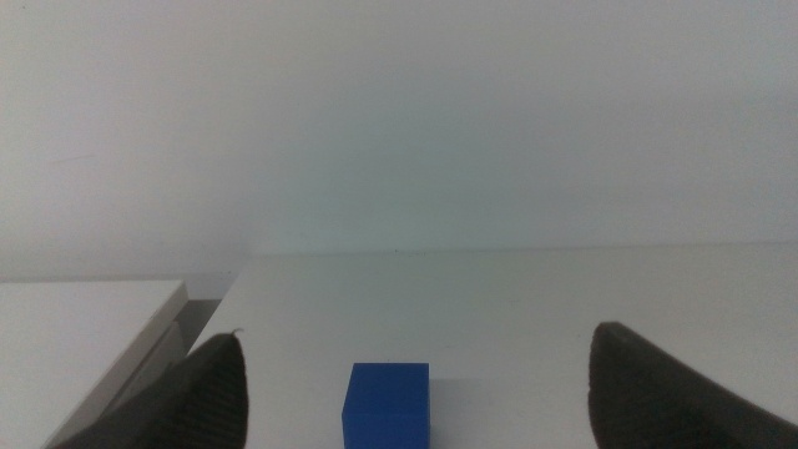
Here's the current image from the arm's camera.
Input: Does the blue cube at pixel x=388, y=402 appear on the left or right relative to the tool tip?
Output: Left.
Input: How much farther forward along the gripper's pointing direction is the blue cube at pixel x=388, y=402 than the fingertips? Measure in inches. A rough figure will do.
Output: 7 in.
